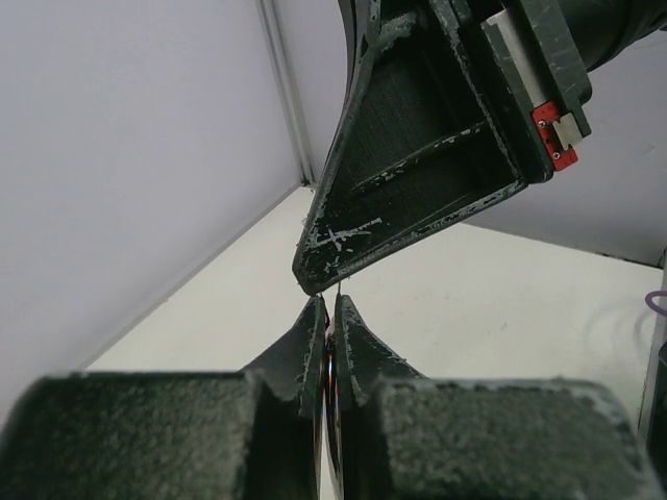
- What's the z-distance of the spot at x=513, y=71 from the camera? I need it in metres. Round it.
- Approx. 0.12 metres
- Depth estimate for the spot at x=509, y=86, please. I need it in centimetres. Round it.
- Approx. 12 centimetres
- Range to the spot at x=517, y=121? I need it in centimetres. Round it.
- Approx. 12 centimetres
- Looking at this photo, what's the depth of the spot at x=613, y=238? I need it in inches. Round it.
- Approx. 27 inches
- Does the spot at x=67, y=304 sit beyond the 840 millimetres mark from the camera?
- No
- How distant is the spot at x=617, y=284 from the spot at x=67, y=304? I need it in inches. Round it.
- Approx. 33 inches
